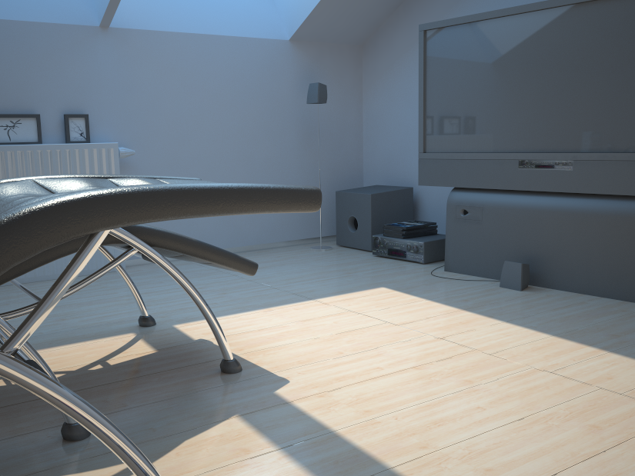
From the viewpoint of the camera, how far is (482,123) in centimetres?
382

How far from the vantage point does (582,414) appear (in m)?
1.96

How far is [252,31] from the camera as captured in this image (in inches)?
188

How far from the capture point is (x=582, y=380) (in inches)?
87.6

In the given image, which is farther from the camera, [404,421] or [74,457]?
[404,421]

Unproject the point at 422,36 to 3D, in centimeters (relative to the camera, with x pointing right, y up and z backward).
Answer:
(62, 119, -404)

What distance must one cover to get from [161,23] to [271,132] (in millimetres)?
1068

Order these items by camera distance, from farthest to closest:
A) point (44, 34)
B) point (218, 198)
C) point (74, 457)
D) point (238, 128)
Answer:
1. point (238, 128)
2. point (44, 34)
3. point (74, 457)
4. point (218, 198)

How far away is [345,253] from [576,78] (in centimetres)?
195

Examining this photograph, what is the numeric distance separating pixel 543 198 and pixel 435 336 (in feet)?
4.06

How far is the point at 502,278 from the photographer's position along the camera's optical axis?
359 centimetres

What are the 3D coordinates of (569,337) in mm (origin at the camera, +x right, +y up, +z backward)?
(981, -389, -2687)

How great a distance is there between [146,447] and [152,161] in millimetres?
2913

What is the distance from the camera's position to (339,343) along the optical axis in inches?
105

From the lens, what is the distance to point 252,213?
130cm

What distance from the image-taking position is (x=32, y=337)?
2.80 meters

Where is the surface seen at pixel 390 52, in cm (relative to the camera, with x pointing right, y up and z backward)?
(54, 137, -508)

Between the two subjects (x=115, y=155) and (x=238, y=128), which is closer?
(x=115, y=155)

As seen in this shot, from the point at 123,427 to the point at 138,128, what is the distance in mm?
2802

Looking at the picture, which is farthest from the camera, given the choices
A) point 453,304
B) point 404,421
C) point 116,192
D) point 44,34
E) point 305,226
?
point 305,226

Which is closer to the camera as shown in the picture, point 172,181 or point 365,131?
point 172,181

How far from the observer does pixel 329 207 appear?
5306 mm

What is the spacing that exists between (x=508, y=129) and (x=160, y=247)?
2.22 meters
